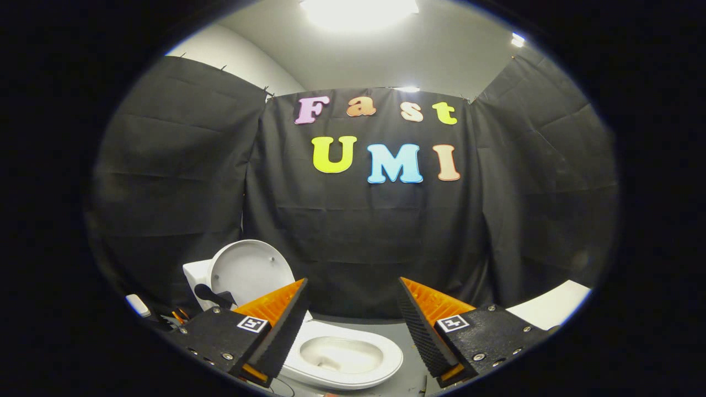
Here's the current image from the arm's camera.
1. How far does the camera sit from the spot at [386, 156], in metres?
Its depth is about 1.145 metres.
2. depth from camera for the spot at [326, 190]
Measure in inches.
Somewhere near 45.5 inches.
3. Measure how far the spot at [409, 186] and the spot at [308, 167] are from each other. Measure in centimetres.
The distance is about 69.2 centimetres.
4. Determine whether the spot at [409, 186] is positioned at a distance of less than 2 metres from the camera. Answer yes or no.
yes
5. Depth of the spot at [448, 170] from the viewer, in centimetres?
108.7 centimetres or so.
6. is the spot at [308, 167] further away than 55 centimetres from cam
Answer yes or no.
yes
